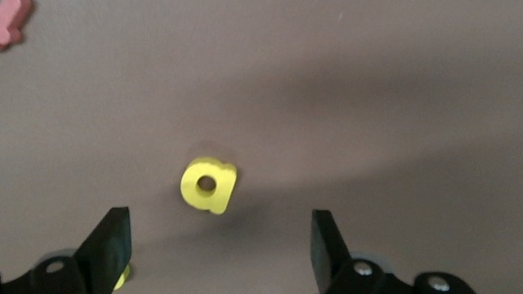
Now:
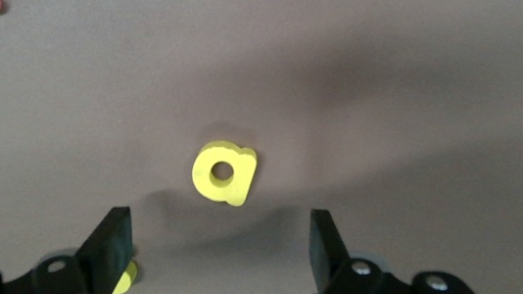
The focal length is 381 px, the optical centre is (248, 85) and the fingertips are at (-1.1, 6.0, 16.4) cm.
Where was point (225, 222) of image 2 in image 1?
[209, 227]
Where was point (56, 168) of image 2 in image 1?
[60, 177]
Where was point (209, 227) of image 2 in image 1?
[194, 231]
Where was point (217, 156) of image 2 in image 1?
[203, 170]
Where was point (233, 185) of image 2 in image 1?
[216, 196]
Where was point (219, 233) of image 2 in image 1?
[204, 237]
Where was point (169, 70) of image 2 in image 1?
[165, 94]
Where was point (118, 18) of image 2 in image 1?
[121, 49]
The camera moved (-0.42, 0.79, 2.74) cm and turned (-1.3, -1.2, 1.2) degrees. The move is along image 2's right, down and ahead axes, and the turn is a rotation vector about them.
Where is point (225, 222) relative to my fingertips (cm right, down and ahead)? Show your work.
Same point in image 1: (209, 227)
Lens distortion: small
With the camera's turn undone = (209, 227) rotated by (1.3, 1.2, -1.2) degrees = (220, 218)
Parallax in x = 220 - 225 = -5 px, too small to triangulate
Estimated depth ≈ 17.0 cm
Right of the camera = (x - centre x) · depth / focal length = (225 - 248) · 17.0 / 381 = -1.0 cm
Down from the camera = (y - centre y) · depth / focal length = (222 - 85) · 17.0 / 381 = 6.1 cm
From the fingertips = (right, down, depth) - fingertips = (-1.0, 6.1, 17.0) - (-1.1, 6.0, 16.4) = (0.1, 0.1, 0.6) cm
Would closing now pinch that exact spot? maybe
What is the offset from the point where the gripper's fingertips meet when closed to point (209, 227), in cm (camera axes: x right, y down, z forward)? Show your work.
Same point in image 1: (194, 231)
Lens distortion: small
With the camera's turn undone = (194, 231) rotated by (1.3, 1.2, -1.2) degrees = (205, 222)
Parallax in y = 222 - 227 = -5 px, too small to triangulate
Estimated depth ≈ 17.1 cm
Right of the camera = (x - centre x) · depth / focal length = (209 - 248) · 17.1 / 381 = -1.8 cm
Down from the camera = (y - centre y) · depth / focal length = (227 - 85) · 17.1 / 381 = 6.4 cm
From the fingertips = (right, down, depth) - fingertips = (-1.8, 6.4, 17.1) - (-1.1, 6.0, 16.4) = (-0.7, 0.4, 0.7) cm
Would closing now pinch that exact spot? maybe
